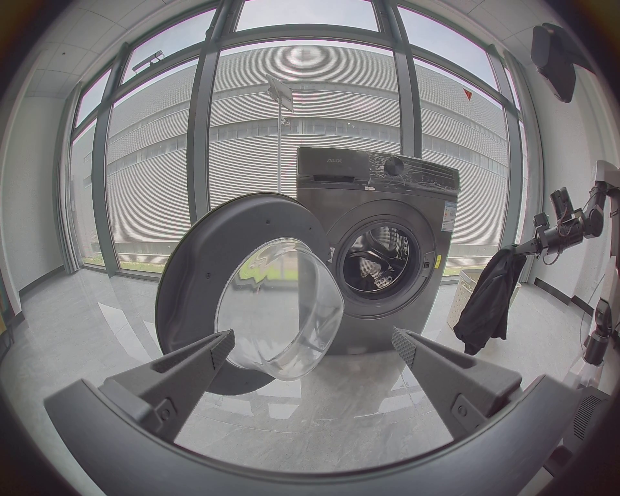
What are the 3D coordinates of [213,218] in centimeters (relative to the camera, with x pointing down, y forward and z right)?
(-4.2, 21.5, -13.5)

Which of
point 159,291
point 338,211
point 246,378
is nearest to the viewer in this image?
point 159,291

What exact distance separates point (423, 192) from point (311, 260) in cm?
44.4

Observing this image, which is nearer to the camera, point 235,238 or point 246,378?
point 235,238

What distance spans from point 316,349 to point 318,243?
0.26 m

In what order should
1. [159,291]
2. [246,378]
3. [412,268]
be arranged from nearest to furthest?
[159,291]
[246,378]
[412,268]

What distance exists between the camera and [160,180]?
97.5cm

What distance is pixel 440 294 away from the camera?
1.15 m

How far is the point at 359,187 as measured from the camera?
479mm

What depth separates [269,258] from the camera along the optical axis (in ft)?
0.98

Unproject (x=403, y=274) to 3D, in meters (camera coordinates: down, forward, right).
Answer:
(0.109, 0.633, 0.386)

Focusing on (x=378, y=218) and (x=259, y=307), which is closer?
(x=259, y=307)

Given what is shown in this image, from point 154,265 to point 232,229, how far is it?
1718 millimetres

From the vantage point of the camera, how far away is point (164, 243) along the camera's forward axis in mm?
1168

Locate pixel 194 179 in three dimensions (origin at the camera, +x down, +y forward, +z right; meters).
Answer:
(-0.459, 0.942, -0.769)

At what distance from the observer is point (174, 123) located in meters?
0.84

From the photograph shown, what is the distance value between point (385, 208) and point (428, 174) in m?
0.20

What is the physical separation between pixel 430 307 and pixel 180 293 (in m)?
0.86

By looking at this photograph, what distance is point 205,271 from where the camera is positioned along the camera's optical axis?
0.674 feet

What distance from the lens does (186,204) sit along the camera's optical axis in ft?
3.41

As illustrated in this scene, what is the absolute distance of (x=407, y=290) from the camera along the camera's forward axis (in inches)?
23.60

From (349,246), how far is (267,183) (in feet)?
2.72

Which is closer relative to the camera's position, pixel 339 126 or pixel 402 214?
pixel 402 214
